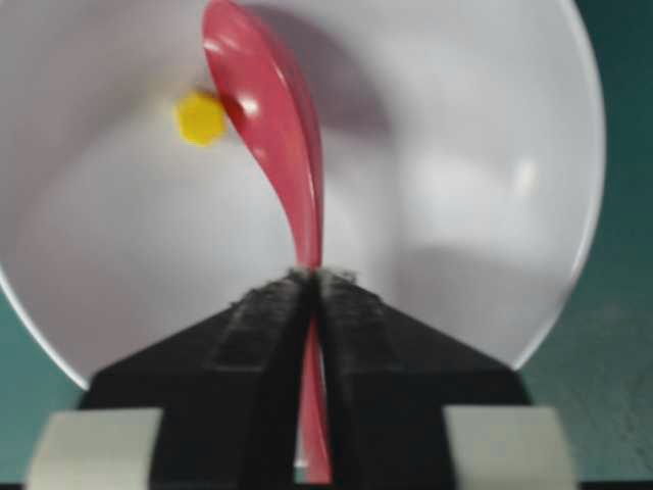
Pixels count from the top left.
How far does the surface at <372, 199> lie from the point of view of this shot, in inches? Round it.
About 8 inches

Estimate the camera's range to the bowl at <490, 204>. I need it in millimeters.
About 179 millimeters

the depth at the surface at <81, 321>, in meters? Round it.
About 0.18 meters

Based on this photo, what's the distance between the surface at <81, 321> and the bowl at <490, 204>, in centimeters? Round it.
About 11 centimeters

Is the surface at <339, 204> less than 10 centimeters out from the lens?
Nope

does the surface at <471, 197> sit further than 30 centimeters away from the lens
Nope

